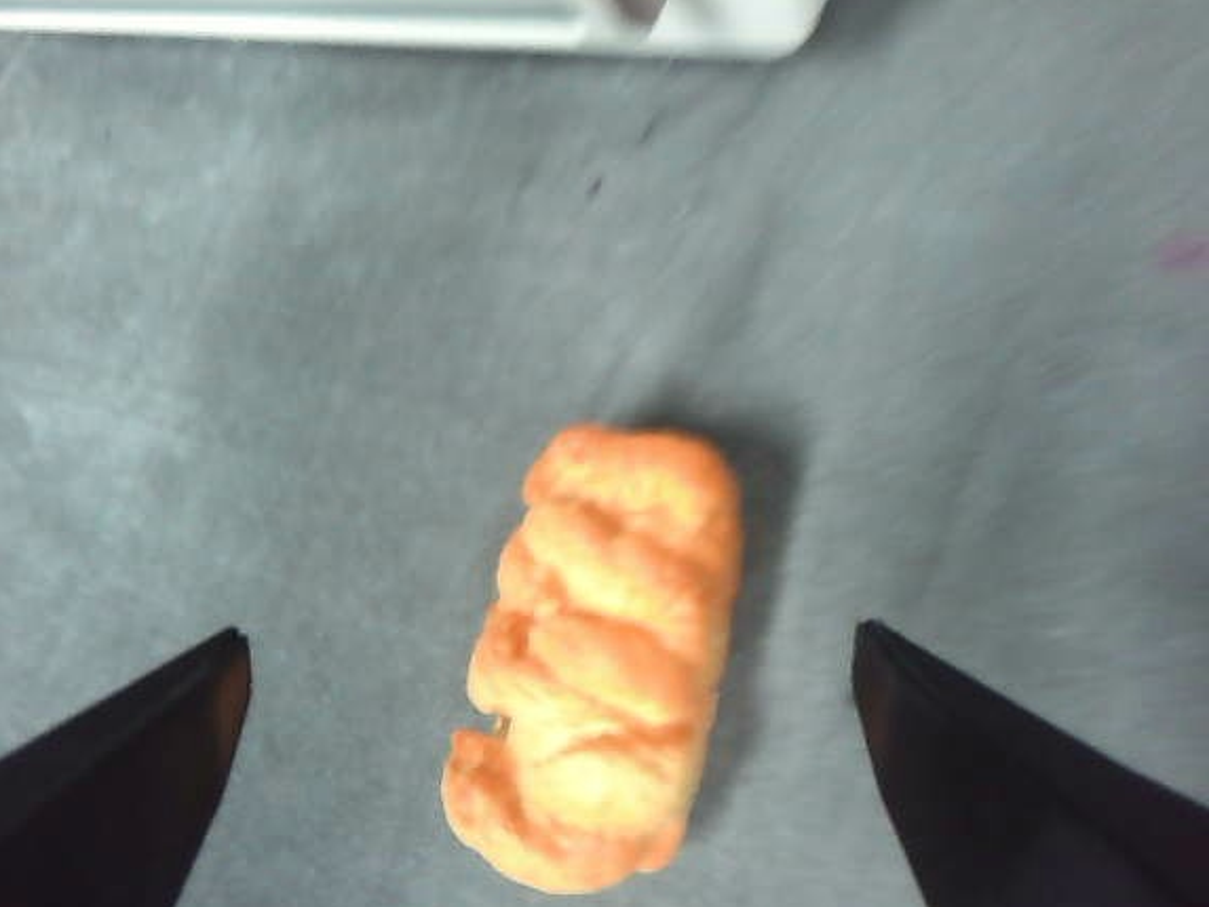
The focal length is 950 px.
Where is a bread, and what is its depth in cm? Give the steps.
Pixel: (604, 652)
Edge pixels: (544, 891), (654, 430)
Size in pixels = sqrt((654 - 544)^2 + (891 - 430)^2) = 474 px
Actual size ≈ 10.5 cm
Depth = focal length * actual size / size in pixels = 950 * 10.5 / 474 = 21.0 cm
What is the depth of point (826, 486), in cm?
24.2
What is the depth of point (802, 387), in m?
0.250
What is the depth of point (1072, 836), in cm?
7.9
